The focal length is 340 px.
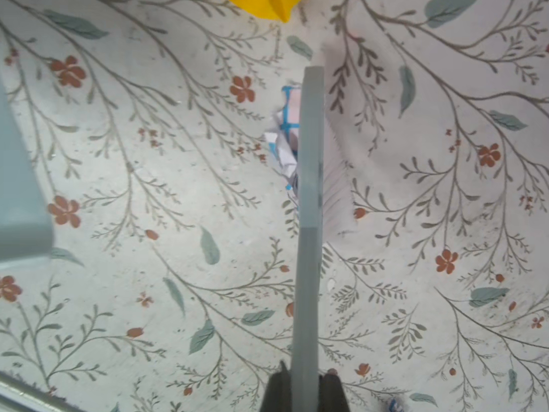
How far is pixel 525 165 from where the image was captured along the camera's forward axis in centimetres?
21.4

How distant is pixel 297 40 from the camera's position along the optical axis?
183 millimetres

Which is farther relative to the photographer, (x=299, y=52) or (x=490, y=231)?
(x=490, y=231)

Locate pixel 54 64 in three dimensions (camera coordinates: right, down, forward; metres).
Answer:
(-0.111, -0.068, 0.183)

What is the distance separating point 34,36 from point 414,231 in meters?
0.240

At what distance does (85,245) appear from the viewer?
21.7 centimetres

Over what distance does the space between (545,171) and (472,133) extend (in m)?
0.064

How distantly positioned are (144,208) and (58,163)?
1.95 inches

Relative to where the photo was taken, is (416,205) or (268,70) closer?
(268,70)

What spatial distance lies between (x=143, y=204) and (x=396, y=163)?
0.519 feet

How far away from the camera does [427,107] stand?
0.198m

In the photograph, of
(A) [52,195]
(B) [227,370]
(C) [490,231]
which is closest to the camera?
(A) [52,195]

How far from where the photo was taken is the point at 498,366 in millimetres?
274

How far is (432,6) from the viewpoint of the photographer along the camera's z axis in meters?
0.179

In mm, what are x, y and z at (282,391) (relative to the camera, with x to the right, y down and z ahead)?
(2, 42, 83)

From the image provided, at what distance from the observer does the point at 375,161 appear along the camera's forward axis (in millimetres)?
208

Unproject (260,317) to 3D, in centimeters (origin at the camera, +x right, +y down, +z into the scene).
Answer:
(-0.8, 7.4, 24.2)

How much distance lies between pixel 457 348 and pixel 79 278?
282 mm

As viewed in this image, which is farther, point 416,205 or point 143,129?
point 416,205

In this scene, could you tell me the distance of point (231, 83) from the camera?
18.9cm

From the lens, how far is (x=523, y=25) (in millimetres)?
184

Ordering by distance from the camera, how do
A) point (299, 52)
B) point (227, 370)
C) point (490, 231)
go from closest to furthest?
point (299, 52) < point (490, 231) < point (227, 370)

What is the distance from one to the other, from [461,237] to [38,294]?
0.282 meters
